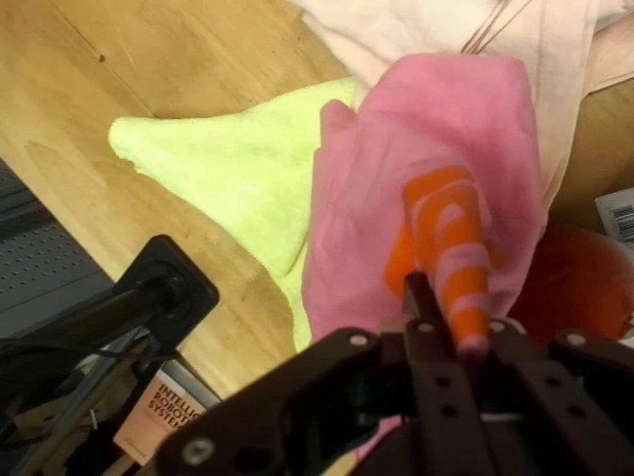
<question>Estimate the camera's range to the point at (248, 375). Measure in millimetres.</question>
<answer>roughly 420mm</answer>
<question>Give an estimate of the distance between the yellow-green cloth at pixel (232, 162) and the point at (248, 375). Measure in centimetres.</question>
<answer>roughly 19.1cm</answer>
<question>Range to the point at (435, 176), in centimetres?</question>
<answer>roughly 16.0cm</answer>
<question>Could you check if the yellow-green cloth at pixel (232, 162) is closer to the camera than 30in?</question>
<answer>yes</answer>
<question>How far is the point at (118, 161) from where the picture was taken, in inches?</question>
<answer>roughly 16.1in</answer>
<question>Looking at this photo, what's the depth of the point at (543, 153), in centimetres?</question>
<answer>roughly 25.9cm</answer>
